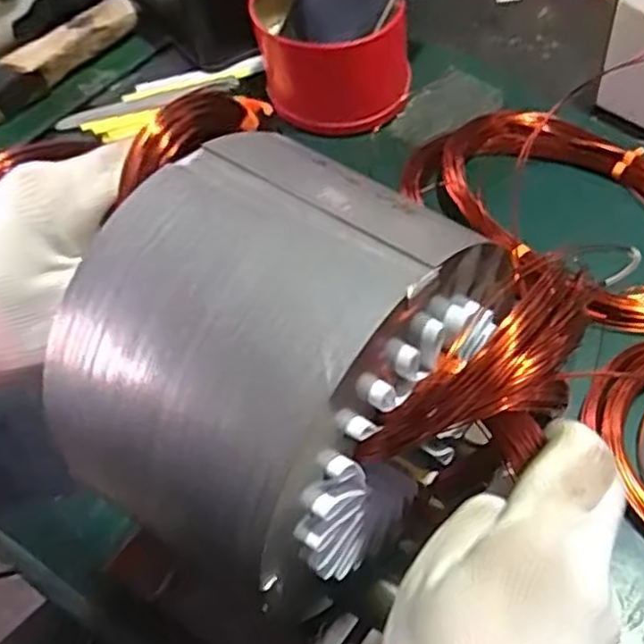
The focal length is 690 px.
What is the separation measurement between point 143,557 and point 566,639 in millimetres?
220

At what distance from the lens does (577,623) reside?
0.638 feet

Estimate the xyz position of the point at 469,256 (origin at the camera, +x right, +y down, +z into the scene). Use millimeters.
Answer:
(46, -19, 217)

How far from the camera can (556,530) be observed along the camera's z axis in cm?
20.1

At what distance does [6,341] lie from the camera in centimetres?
31.2

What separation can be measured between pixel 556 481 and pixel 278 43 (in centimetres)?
40.0

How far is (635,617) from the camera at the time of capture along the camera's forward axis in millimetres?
309

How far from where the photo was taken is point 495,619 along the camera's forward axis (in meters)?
0.19

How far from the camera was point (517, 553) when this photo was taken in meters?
0.20

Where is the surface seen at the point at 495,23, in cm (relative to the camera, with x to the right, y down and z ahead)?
(14.9, -24.2, 62.1)

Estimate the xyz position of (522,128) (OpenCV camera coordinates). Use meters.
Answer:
(0.145, -0.135, 0.512)

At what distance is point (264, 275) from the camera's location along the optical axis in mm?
207

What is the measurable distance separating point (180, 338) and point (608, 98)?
45.4 centimetres

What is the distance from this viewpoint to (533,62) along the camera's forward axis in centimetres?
58.6

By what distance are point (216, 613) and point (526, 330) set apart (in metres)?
0.21

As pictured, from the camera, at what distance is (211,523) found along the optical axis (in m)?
0.26
